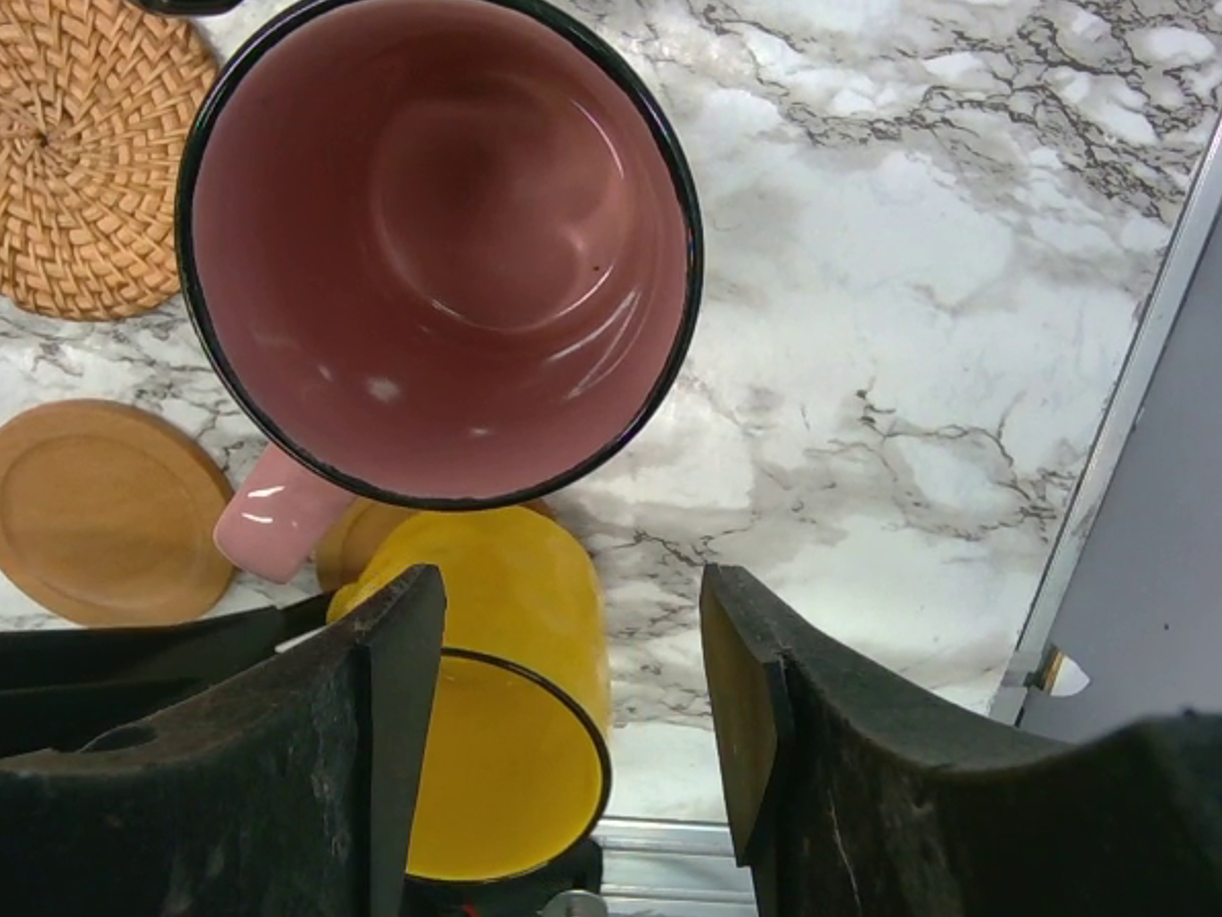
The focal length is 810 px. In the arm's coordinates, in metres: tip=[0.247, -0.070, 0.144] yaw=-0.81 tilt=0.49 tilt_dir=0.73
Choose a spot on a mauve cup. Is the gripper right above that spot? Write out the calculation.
Mauve cup: pixel (437, 216)
Where the gripper would land: (575, 385)
Error right in the image ~ -0.039 m
Error up in the image ~ 0.055 m
Image right, in the arm's axes = (cos(yaw), sin(yaw)) = (cos(-0.81), sin(-0.81)) = (0.689, -0.724)
Image up, in the arm's axes = (-sin(yaw), cos(yaw)) = (0.724, 0.689)
Move = error right * image right + error up * image up = -0.039 * (0.689, -0.724) + 0.055 * (0.724, 0.689) = (0.013, 0.066) m
New position = tip + move = (0.247, -0.070) + (0.013, 0.066) = (0.260, -0.004) m
Distance to move = sqrt(0.013**2 + 0.066**2) = 0.067 m
Lined up (within 0.02 m)? 0.067 >= 0.02, so no
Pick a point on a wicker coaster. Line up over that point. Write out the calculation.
Wicker coaster: pixel (78, 89)
Where the gripper would land: (575, 385)
Error right in the image ~ -0.139 m
Error up in the image ~ 0.090 m
Image right, in the arm's axes = (cos(yaw), sin(yaw)) = (cos(-0.81), sin(-0.81)) = (0.689, -0.724)
Image up, in the arm's axes = (-sin(yaw), cos(yaw)) = (0.724, 0.689)
Move = error right * image right + error up * image up = -0.139 * (0.689, -0.724) + 0.090 * (0.724, 0.689) = (-0.031, 0.163) m
New position = tip + move = (0.247, -0.070) + (-0.031, 0.163) = (0.216, 0.093) m
Distance to move = sqrt((-0.031)**2 + 0.163**2) = 0.166 m
Lined up to begin with (within 0.02 m)? 0.166 >= 0.02, so no
